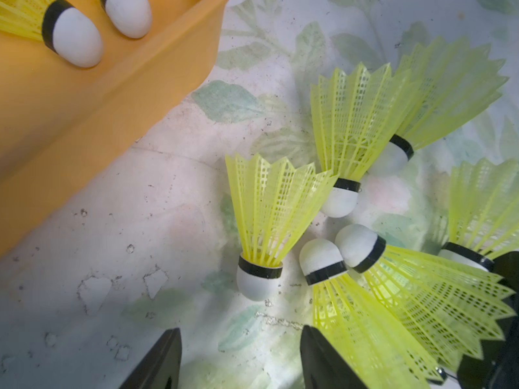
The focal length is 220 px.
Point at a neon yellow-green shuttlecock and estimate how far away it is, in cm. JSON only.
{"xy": [361, 104], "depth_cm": 13.6}
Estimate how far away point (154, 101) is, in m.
0.114
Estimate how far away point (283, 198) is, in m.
0.121
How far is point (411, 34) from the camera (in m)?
0.190
